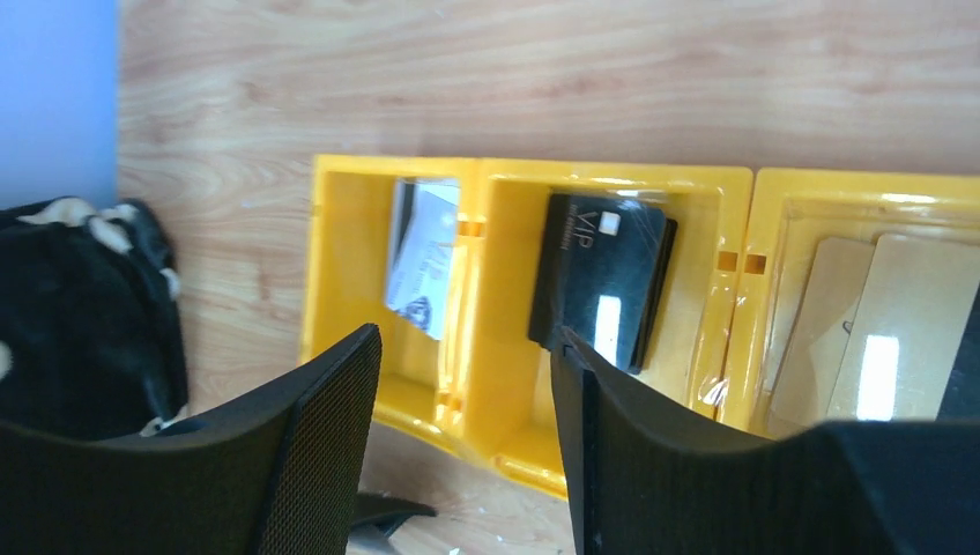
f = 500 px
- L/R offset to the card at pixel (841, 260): Right 164mm.
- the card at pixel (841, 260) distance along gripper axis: 66mm.
